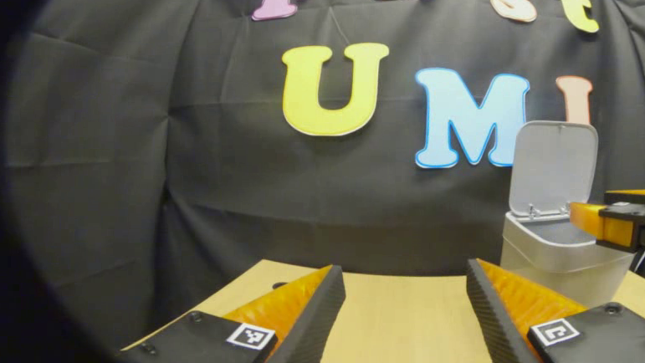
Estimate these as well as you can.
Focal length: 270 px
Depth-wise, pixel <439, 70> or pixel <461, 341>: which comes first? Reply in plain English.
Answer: It looks like pixel <461, 341> is nearer.
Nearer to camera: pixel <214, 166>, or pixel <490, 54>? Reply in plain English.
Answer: That's pixel <490, 54>.
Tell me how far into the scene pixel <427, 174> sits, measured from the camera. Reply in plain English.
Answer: Depth: 741 mm.
